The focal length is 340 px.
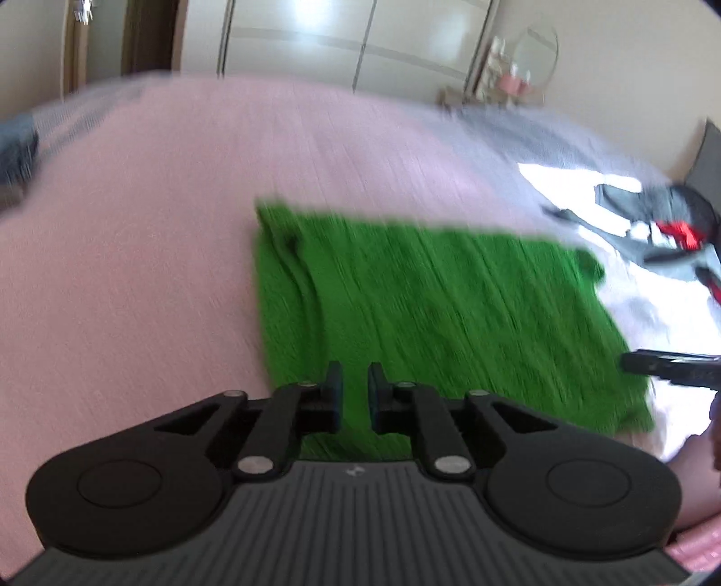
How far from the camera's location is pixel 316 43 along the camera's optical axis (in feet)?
5.544

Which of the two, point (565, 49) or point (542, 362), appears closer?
point (542, 362)

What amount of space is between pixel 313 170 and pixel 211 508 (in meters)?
0.497

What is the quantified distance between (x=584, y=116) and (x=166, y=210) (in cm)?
192.5

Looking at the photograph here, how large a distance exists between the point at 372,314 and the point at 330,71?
214.0cm

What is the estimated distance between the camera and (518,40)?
161.1 centimetres

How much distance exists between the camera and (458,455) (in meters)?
0.064

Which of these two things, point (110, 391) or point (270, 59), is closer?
point (110, 391)

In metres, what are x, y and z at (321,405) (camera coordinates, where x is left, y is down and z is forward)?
(0.010, 0.035, 0.098)

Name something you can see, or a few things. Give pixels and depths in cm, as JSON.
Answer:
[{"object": "pink bedspread", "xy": [135, 226], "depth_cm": 29.4}]

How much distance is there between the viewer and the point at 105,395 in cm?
16.1

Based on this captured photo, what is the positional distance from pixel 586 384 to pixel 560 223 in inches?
19.03

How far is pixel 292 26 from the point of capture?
1.575m

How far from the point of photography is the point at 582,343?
0.274m

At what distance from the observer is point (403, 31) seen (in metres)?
1.723

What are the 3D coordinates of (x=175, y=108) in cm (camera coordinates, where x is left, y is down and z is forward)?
(43.7, -44.0, 64.7)

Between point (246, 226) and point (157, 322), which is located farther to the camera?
point (246, 226)

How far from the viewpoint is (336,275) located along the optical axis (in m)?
0.276
